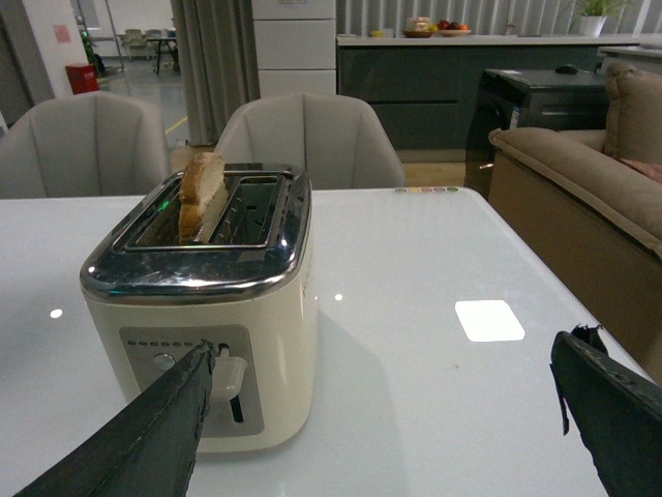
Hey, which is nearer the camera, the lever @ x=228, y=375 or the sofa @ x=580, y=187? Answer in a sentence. Comparing the lever @ x=228, y=375 and the sofa @ x=580, y=187, the smaller distance from the camera belongs to the lever.
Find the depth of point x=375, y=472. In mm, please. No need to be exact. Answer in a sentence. Looking through the camera, point x=375, y=472 is about 344 mm away.
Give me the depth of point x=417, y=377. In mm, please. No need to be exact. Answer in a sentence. The camera is separated from point x=417, y=377 by 432 mm.
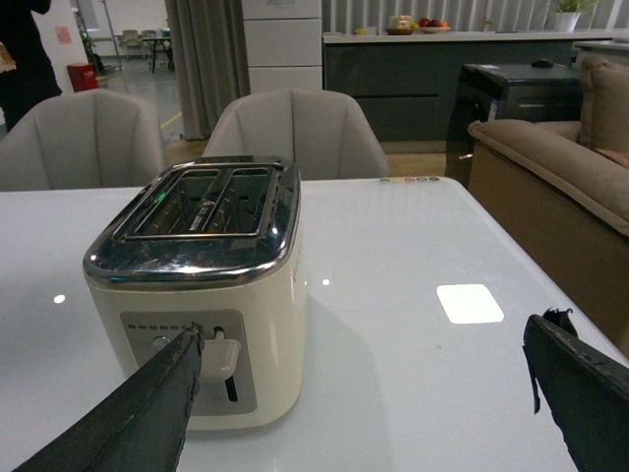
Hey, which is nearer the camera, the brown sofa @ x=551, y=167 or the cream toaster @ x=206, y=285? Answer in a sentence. Comparing the brown sofa @ x=551, y=167 and the cream toaster @ x=206, y=285, the smaller distance from the camera belongs to the cream toaster.
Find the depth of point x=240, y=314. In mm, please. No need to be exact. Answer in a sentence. Looking through the camera, point x=240, y=314 is about 259 mm away.
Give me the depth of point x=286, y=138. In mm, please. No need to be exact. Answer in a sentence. The camera is separated from point x=286, y=138 by 1026 mm.
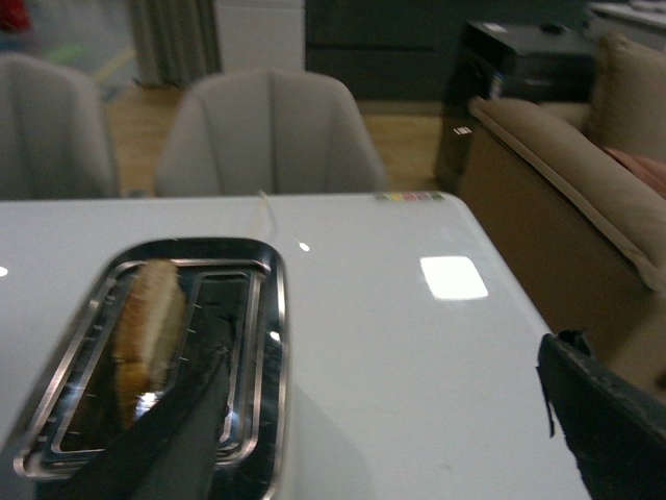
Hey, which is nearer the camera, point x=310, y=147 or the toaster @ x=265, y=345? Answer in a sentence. Comparing point x=310, y=147 and the toaster @ x=265, y=345, the smaller distance from the camera belongs to the toaster @ x=265, y=345.
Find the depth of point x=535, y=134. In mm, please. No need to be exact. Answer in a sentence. Looking through the camera, point x=535, y=134 is about 1288 mm away.
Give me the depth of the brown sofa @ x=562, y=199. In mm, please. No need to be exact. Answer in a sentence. The camera is separated from the brown sofa @ x=562, y=199 by 1138 mm.
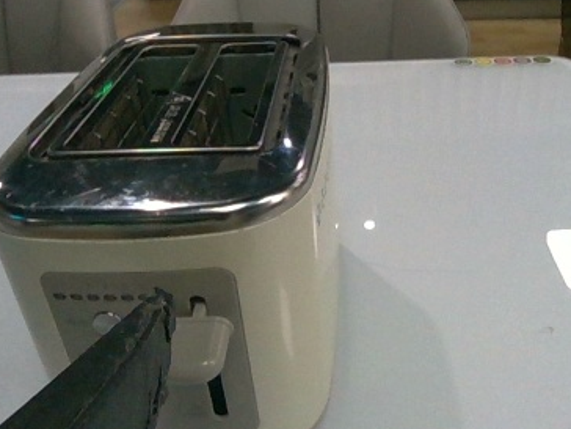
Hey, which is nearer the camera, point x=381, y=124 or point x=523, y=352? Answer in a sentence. Comparing point x=381, y=124 and point x=523, y=352, the smaller distance from the camera belongs to point x=523, y=352.
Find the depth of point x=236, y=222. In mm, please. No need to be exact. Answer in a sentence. Looking through the camera, point x=236, y=222 is about 257 mm away.
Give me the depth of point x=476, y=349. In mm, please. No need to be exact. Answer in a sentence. The camera is separated from point x=476, y=349 by 429 mm.
